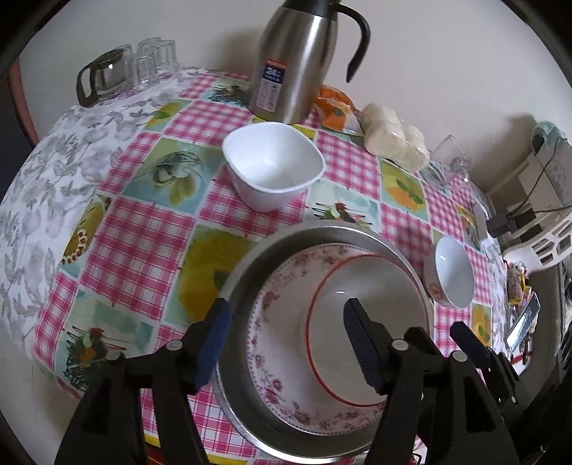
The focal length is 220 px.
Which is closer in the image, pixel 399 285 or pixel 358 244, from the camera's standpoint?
pixel 399 285

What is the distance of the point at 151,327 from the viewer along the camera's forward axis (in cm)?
18.3

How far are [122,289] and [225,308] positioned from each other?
0.172 m

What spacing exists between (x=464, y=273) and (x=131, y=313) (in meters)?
0.469

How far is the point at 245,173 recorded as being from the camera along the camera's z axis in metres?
0.282

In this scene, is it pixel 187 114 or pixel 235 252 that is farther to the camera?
pixel 187 114

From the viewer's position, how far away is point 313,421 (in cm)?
14.3

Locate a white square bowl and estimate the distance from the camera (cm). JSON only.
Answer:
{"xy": [273, 165], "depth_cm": 29.8}

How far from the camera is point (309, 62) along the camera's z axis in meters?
0.246

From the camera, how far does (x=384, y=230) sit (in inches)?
12.13

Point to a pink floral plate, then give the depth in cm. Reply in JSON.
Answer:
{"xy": [282, 361], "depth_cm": 17.0}

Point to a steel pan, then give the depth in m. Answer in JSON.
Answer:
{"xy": [250, 258], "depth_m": 0.171}

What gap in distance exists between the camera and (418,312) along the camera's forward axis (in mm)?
159

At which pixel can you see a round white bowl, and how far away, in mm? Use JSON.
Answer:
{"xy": [452, 271], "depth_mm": 289}

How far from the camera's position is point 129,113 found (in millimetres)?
285

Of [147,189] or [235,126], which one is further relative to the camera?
[235,126]

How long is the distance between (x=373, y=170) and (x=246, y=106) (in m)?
0.265

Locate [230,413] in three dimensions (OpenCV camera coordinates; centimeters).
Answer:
(-4.0, 12.2, 12.2)

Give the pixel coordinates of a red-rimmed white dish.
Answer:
(339, 306)

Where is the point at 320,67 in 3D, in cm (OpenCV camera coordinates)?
(5.6, -28.6, 26.2)

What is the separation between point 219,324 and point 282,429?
12.0cm

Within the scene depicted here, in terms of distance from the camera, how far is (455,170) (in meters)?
0.339
